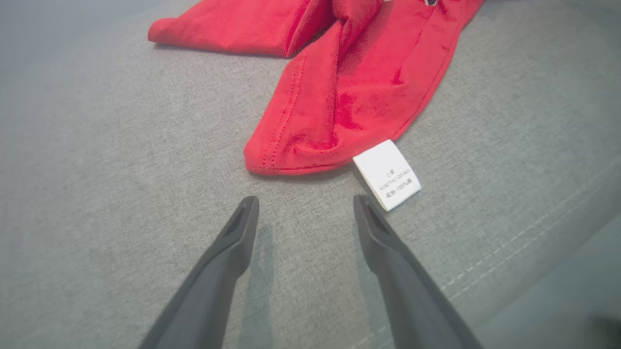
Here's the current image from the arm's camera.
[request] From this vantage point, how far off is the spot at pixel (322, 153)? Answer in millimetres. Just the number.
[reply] 115
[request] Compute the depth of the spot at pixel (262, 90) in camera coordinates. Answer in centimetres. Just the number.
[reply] 15.8
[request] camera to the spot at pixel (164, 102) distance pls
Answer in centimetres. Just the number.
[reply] 16.2
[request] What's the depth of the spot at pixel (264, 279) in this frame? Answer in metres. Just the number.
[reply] 0.106
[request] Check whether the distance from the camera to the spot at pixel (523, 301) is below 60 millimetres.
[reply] nope
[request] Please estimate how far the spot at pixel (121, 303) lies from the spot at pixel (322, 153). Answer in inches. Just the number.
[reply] 4.4
